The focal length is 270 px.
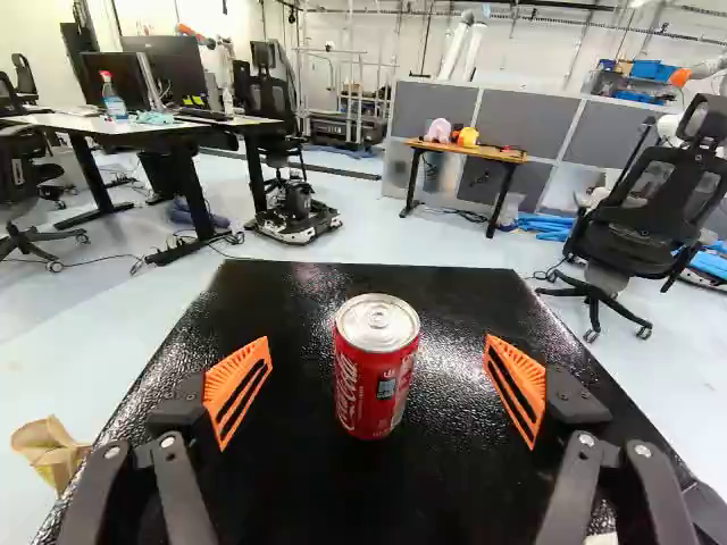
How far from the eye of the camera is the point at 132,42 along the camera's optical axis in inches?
61.90

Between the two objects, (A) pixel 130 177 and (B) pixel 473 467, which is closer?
(B) pixel 473 467

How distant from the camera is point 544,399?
0.122 m

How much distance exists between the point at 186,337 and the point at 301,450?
17.0 centimetres

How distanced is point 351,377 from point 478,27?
3.305 meters

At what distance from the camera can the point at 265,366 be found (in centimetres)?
17.9

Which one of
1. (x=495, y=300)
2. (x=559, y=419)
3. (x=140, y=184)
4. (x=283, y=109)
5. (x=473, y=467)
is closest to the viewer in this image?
(x=559, y=419)

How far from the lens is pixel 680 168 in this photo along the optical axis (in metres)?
1.108

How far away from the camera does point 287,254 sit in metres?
1.986

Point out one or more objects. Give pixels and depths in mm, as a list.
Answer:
- can [377,380]: 172 mm
- fridge [301,477]: 190 mm
- back wall [534,51]: 5669 mm

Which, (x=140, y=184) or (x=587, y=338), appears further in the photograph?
(x=140, y=184)

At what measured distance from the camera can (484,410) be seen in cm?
24.5

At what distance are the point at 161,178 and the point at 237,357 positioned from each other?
3.350 meters

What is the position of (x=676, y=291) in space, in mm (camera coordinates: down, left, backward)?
(55, -2356, -2076)

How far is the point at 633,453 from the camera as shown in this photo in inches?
3.91

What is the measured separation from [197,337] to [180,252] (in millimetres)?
1910

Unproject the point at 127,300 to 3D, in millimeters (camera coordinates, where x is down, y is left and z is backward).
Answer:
(88, 1340, -1448)

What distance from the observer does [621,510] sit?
0.321 ft
